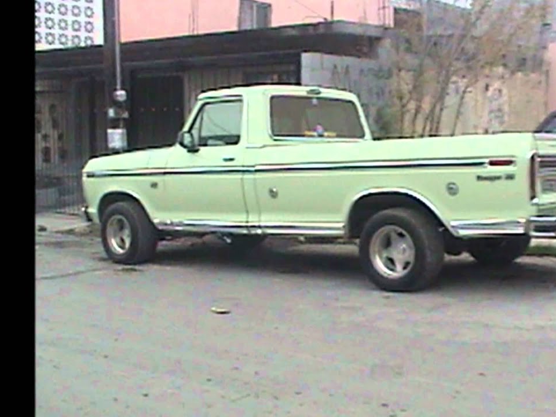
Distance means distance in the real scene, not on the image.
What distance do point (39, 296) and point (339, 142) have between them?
3.59m

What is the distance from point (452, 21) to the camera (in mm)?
16426

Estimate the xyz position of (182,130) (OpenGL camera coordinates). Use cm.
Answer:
(-108, 88, -1095)

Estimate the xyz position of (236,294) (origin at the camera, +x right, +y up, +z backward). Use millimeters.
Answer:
(-399, -829, -9272)

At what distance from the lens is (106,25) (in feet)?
47.1

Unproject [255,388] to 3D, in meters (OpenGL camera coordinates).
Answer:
(-0.14, -1.08, -5.80)

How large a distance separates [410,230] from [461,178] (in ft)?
2.44

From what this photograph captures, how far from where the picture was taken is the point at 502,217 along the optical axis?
8.29m

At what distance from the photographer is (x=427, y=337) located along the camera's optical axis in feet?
23.5

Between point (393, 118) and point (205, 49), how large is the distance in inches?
144

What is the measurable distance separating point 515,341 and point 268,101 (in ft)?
14.8

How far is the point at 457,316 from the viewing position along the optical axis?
792cm

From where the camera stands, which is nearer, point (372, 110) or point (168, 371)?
point (168, 371)

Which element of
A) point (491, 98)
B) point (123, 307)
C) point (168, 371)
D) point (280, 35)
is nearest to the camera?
point (168, 371)

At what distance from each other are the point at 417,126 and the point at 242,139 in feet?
23.4

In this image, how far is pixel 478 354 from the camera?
6602 millimetres

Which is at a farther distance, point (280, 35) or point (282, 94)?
point (280, 35)

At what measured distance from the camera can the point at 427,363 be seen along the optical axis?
6.37 m

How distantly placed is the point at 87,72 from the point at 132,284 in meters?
10.7

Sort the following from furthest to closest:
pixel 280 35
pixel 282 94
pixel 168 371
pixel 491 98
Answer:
pixel 491 98
pixel 280 35
pixel 282 94
pixel 168 371

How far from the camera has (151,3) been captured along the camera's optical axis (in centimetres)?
2321

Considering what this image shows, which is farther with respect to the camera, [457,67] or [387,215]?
[457,67]

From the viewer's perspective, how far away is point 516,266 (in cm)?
1049
